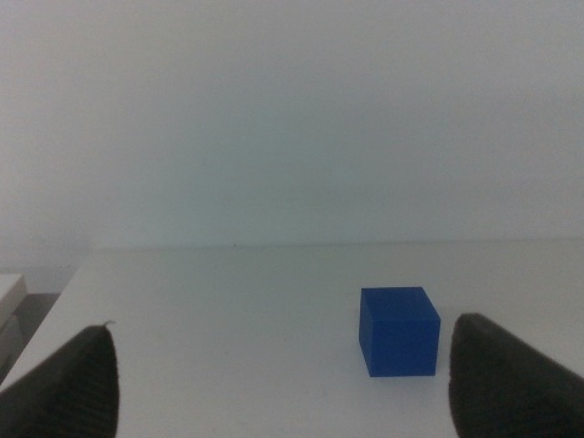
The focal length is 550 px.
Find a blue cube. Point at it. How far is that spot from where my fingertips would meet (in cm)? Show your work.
Where the fingertips would meet: pixel (283, 362), depth: about 11.9 cm
Blue cube: pixel (399, 315), depth: about 41.6 cm
Ahead = object depth - fingertip depth = 41.6 - 11.9 = 29.7 cm
Right of the fingertips: about 9.8 cm
Down from the fingertips: about 4.2 cm
Distance = sqrt(ahead^2 + right^2 + down^2) = sqrt(29.7^2 + 9.8^2 + 4.2^2) = 31.6 cm
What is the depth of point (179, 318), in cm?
51.6
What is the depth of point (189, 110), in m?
0.60
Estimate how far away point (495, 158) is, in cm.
61.9
